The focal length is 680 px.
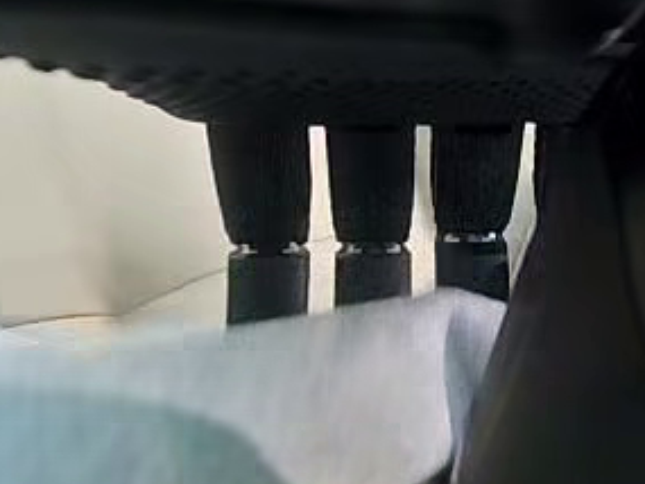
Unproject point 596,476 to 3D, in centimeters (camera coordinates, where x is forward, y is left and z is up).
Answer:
(7.6, -3.1, -2.7)

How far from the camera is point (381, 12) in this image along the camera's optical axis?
0.210 feet

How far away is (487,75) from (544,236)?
0.067 feet

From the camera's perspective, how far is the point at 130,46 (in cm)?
7.1

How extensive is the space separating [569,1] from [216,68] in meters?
0.037

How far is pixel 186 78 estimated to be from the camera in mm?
78

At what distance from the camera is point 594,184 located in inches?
2.75

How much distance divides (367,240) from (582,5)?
0.084m

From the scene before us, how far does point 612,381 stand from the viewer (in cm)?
7.2

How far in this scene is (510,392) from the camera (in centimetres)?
8.8

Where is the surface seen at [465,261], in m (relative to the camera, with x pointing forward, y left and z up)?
(0.137, -0.029, -0.004)

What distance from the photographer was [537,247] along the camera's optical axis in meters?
0.081

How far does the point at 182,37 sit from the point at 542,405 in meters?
0.058

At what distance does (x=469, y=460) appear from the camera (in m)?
0.099

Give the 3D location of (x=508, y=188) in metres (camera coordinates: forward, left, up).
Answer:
(0.132, -0.037, 0.011)

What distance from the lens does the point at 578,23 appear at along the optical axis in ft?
0.206
